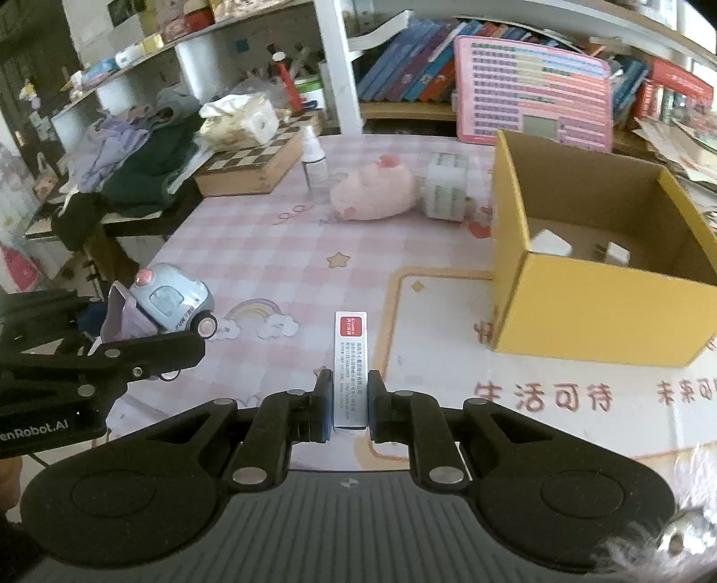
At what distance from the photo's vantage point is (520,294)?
0.21 meters

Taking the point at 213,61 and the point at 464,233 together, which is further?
the point at 213,61

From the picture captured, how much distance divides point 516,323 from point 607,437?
0.13 meters

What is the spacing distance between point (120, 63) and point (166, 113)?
0.39 m

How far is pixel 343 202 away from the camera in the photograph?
391mm

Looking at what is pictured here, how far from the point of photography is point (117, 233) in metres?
0.58

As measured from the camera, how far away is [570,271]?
0.608ft

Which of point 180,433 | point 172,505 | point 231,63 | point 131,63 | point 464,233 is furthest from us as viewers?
point 231,63

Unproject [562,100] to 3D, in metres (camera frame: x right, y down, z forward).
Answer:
(0.396, -0.365, 0.440)

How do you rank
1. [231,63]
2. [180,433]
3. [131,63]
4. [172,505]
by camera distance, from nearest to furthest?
1. [172,505]
2. [180,433]
3. [131,63]
4. [231,63]

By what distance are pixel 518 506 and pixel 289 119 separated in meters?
0.71

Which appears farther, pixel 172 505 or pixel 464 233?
pixel 464 233

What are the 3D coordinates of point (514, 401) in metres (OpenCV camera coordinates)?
(0.138, 0.083, 0.241)

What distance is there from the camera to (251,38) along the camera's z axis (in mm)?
723

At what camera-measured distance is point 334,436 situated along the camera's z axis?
0.25m

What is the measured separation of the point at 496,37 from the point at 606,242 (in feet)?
1.44

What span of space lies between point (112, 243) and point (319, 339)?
0.60m

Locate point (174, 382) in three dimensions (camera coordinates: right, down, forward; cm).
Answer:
(-17.5, 8.5, 30.4)

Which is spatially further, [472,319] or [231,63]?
[231,63]

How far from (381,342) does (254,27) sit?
0.95 meters

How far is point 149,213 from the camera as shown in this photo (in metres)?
0.52

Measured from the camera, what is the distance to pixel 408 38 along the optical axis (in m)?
0.51

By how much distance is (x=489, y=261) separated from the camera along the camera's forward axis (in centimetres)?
34.4
